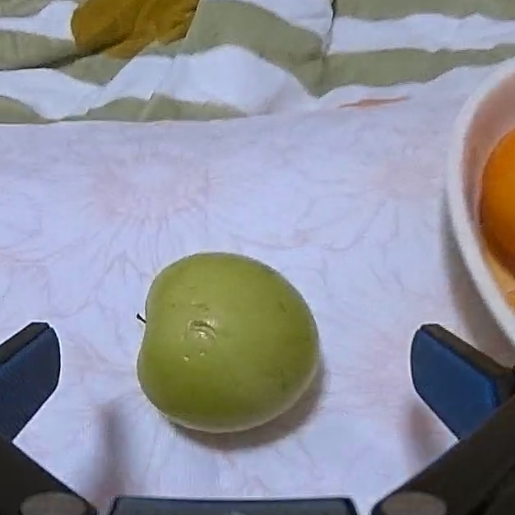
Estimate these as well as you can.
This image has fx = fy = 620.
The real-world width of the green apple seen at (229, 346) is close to 5.1 centimetres.
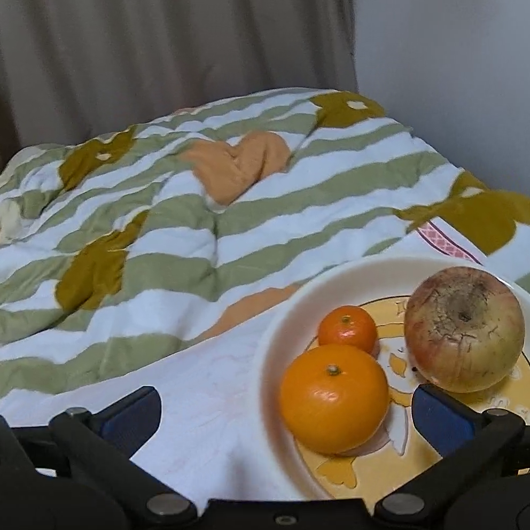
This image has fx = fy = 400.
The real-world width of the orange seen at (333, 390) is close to 5.6 centimetres.
